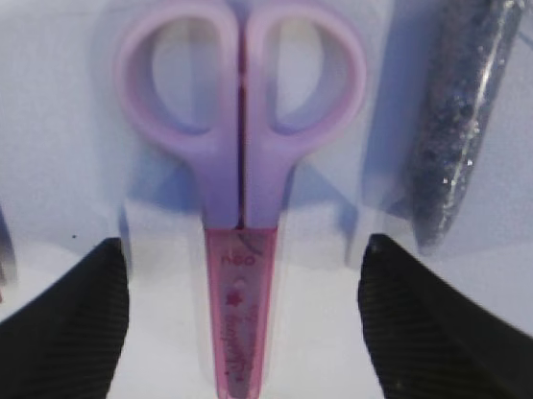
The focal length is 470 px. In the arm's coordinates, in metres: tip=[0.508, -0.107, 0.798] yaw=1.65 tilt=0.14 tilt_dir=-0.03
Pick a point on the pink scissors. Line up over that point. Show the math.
Pink scissors: pixel (241, 188)
Spot straight below the gripper: (241, 249)
Error right in the image ≈ 0.000 m
Error up in the image ≈ 0.019 m
Image right, in the arm's axes = (cos(yaw), sin(yaw)) = (cos(1.65), sin(1.65)) = (-0.079, 0.997)
Image up, in the arm's axes = (-sin(yaw), cos(yaw)) = (-0.997, -0.079)
Move = error right * image right + error up * image up = 0.000 * (-0.079, 0.997) + 0.019 * (-0.997, -0.079) = (-0.019, -0.002) m
Target = tip + move = (0.508, -0.107) + (-0.019, -0.002) = (0.489, -0.109) m
Length of the move = sqrt((-0.019)^2 + (-0.002)^2) = 0.019 m
Already lined up (within 0.02 m)? 0.019 < 0.02, so yes
